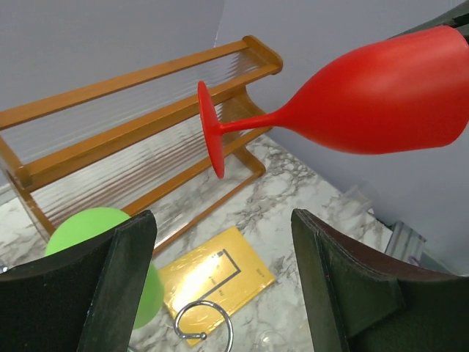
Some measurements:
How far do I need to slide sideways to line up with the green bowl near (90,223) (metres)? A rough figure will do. Probably 0.12 metres left.
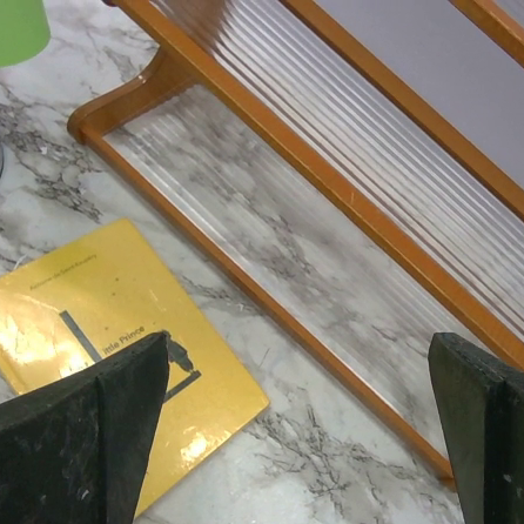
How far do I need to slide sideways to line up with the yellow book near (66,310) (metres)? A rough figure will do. Probably 0.20 metres left.
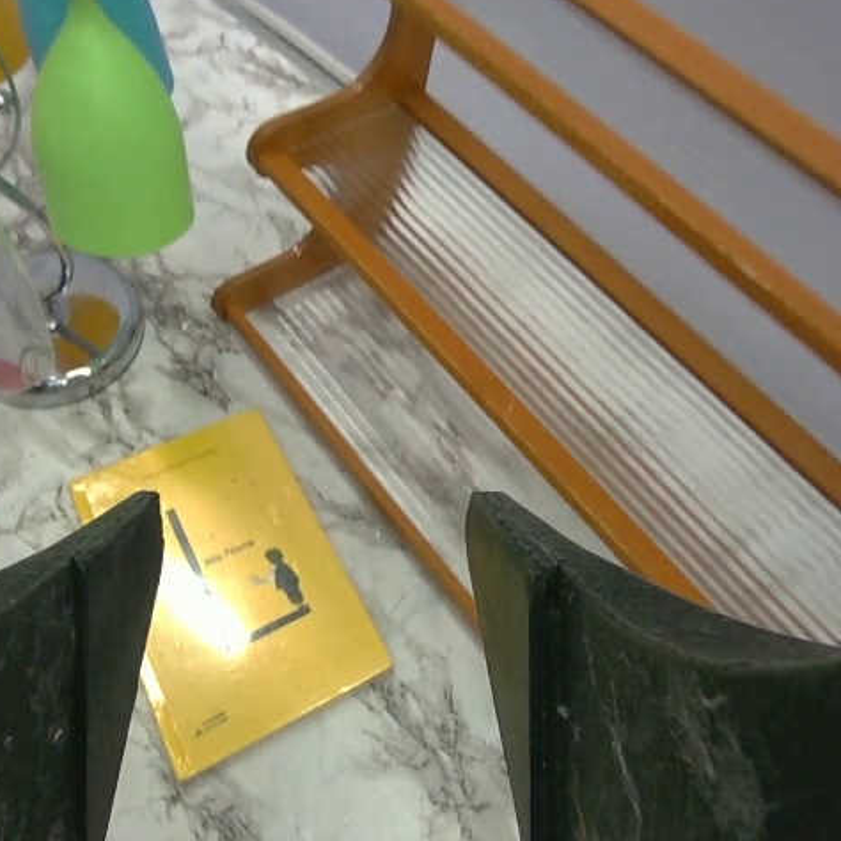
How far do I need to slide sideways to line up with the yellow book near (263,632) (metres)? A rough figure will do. Probably 0.05 metres left.
